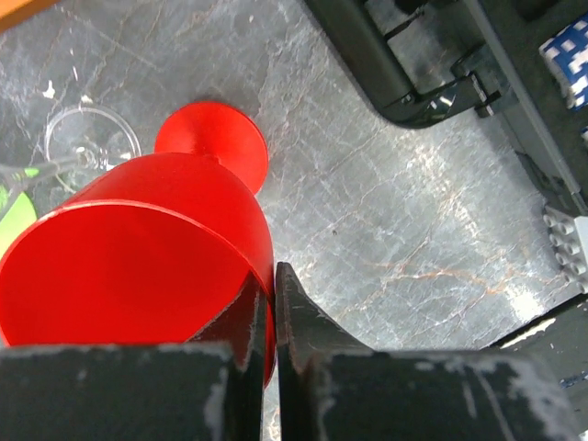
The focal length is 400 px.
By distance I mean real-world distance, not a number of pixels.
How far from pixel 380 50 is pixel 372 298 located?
0.577ft

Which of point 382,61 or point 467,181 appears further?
point 467,181

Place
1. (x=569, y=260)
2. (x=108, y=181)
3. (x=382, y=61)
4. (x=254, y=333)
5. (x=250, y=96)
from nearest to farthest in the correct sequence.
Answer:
(x=254, y=333), (x=108, y=181), (x=382, y=61), (x=250, y=96), (x=569, y=260)

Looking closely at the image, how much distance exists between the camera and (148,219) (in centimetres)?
15.8

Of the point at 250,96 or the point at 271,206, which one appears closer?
the point at 250,96

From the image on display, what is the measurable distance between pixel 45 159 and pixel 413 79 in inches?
10.07

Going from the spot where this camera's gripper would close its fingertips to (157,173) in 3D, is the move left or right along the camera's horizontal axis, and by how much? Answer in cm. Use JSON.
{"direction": "left", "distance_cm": 3.4}

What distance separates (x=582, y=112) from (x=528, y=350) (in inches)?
7.67

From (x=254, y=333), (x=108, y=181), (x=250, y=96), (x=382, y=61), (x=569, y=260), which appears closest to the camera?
(x=254, y=333)

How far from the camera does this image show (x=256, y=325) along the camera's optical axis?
0.086m

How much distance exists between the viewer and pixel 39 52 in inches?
9.93

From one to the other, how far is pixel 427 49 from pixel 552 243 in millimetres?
169

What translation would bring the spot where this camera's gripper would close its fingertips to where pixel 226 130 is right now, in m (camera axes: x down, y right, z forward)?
(-0.077, -0.036, 0.102)

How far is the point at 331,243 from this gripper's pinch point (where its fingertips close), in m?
0.148

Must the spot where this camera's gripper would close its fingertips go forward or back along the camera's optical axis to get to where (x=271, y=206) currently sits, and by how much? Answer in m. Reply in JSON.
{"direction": "forward", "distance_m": 0.135}

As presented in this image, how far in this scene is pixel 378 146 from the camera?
0.272 m

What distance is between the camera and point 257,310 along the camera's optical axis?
97mm

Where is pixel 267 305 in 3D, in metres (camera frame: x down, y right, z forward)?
(0.022, -0.007, 0.104)

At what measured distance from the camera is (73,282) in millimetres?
135

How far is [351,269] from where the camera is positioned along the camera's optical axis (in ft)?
0.982

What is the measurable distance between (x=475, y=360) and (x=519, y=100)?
0.720 feet

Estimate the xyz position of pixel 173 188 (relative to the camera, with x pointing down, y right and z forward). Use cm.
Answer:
(-0.9, -3.3, 10.8)

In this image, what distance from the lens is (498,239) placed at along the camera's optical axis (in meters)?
0.292

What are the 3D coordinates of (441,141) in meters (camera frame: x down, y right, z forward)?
(-0.054, 0.099, 0.270)

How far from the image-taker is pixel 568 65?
7.64 inches

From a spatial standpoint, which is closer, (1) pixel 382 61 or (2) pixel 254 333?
(2) pixel 254 333

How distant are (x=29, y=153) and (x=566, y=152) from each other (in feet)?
1.121
